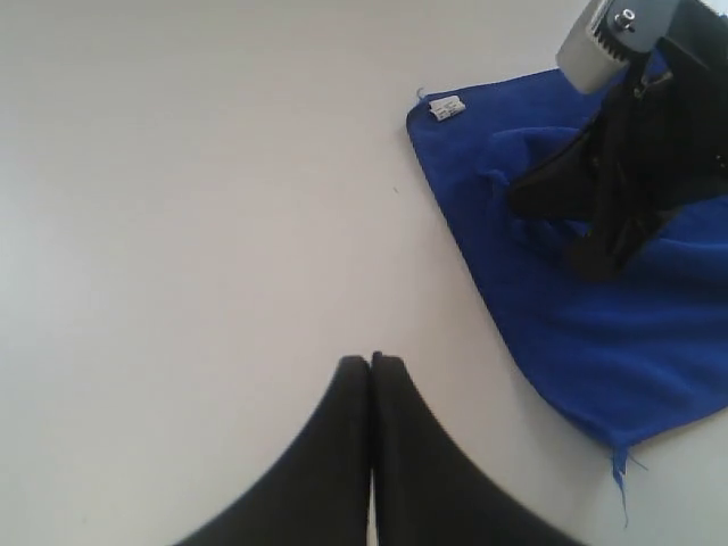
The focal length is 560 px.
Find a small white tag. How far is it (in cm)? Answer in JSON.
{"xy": [448, 107], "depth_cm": 46.0}
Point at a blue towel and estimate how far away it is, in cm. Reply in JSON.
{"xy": [626, 353], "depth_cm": 36.3}
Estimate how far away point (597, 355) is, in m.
0.360
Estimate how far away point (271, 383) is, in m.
0.344
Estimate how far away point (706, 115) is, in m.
0.243
